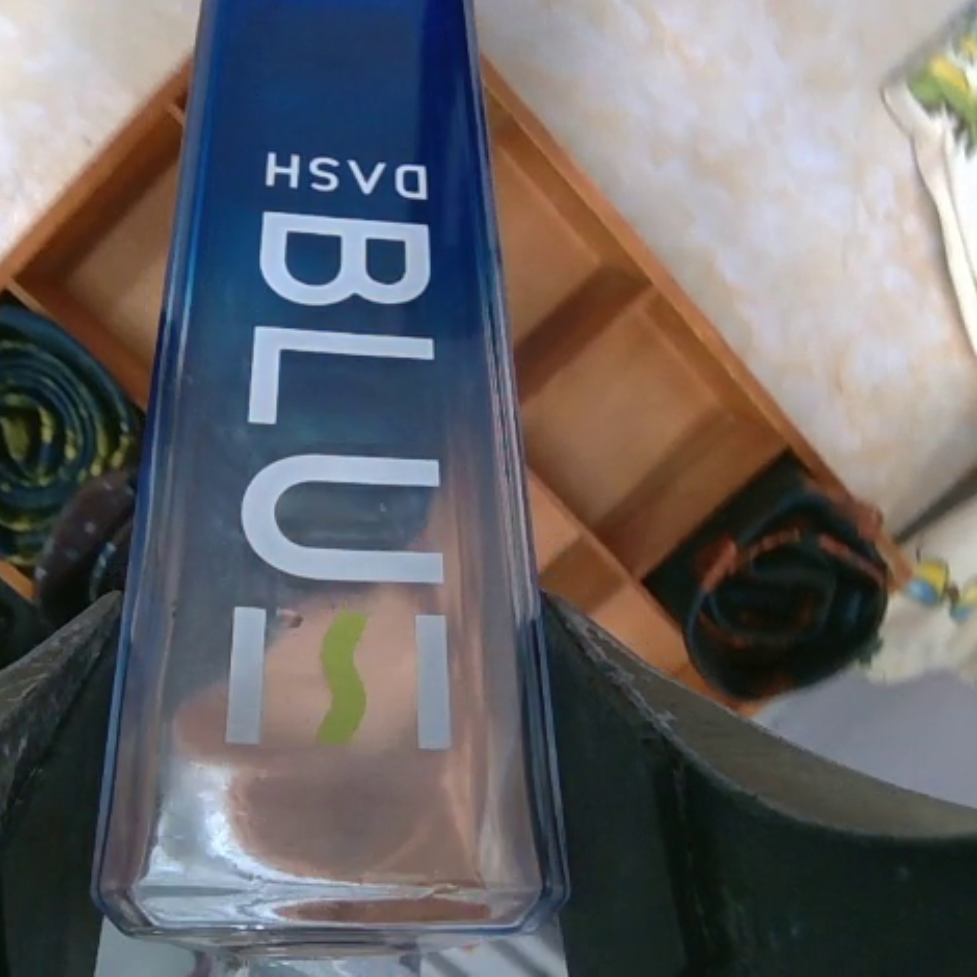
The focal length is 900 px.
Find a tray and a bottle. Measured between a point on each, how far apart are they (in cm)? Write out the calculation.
Tray: pixel (653, 425), depth ≈ 39.6 cm
Bottle: pixel (329, 799), depth ≈ 11.0 cm
Difference across the image ≈ 14.7 cm
Depth difference = 39.6 - 11.0 = 28.6 cm
Total distance = √(difference across the image² + depth difference²) = √(14.7² + 28.6²) = 32.2 cm
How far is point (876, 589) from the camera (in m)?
0.355
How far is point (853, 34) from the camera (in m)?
0.358
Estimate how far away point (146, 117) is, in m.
0.304
